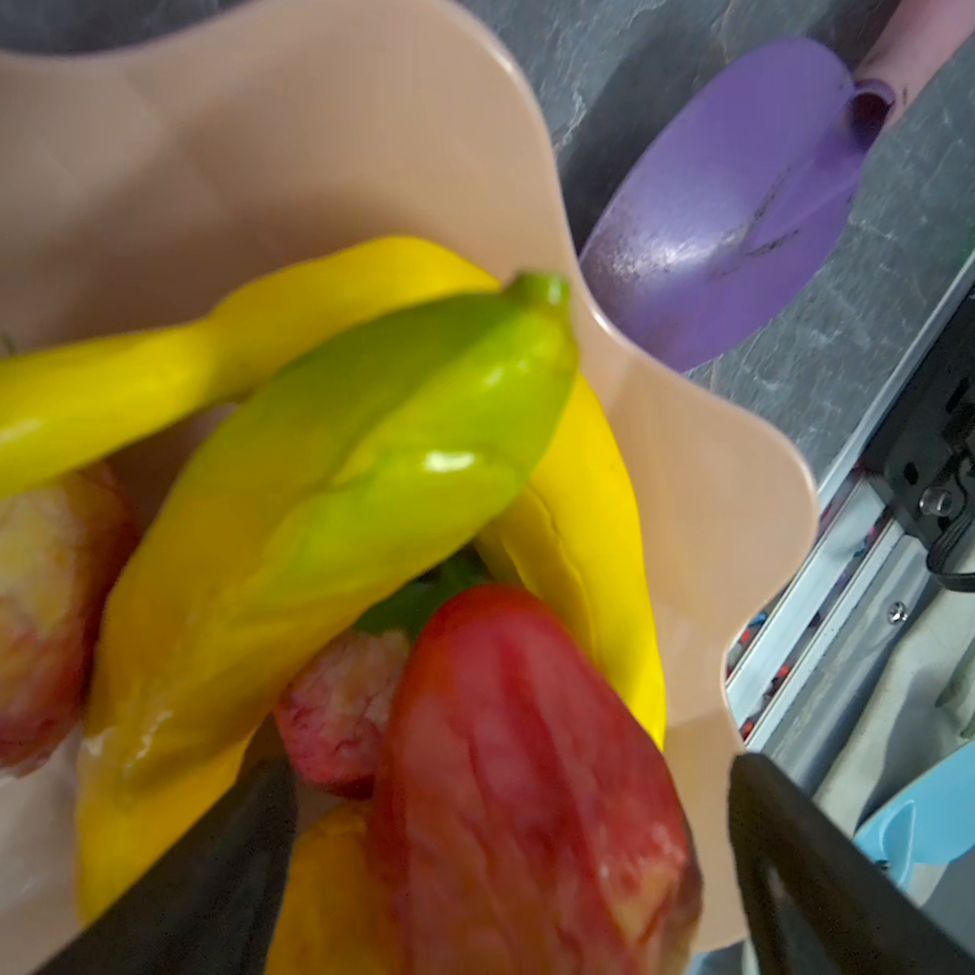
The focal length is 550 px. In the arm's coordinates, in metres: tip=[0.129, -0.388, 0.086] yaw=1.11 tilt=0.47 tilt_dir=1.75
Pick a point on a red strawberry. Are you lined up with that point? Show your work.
Red strawberry: at (522, 673)
Spot straight below the gripper: (495, 790)
Error right in the picture ≈ 0.001 m
Error up in the picture ≈ 0.024 m
Picture right, in the arm's axes = (cos(yaw), sin(yaw)) = (cos(1.11), sin(1.11)) = (0.445, 0.896)
Picture up, in the arm's axes = (-sin(yaw), cos(yaw)) = (-0.896, 0.445)
Move = error right × picture right + error up × picture up = 0.001 × (0.445, 0.896) + 0.024 × (-0.896, 0.445) = (-0.021, 0.012) m
Target = tip + move = (0.129, -0.388) + (-0.021, 0.012) = (0.108, -0.376) m
Distance to move = √((-0.021)² + 0.012²) = 0.024 m
Lined up (within 0.02 m)? 0.024 ≥ 0.02, so no
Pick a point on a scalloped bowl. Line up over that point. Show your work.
Scalloped bowl: at (133, 171)
Spot straight below the gripper: (495, 790)
Error right in the picture ≈ -0.047 m
Error up in the picture ≈ 0.093 m
Picture right, in the arm's axes = (cos(yaw), sin(yaw)) = (cos(1.11), sin(1.11)) = (0.445, 0.896)
Picture up, in the arm's axes = (-sin(yaw), cos(yaw)) = (-0.896, 0.445)
Move = error right × picture right + error up × picture up = -0.047 × (0.445, 0.896) + 0.093 × (-0.896, 0.445) = (-0.104, -0.001) m
Target = tip + move = (0.129, -0.388) + (-0.104, -0.001) = (0.025, -0.389) m
Distance to move = √((-0.104)² + (-0.001)²) = 0.104 m
Lined up before the move (within 0.02 m)? 0.104 ≥ 0.02, so no
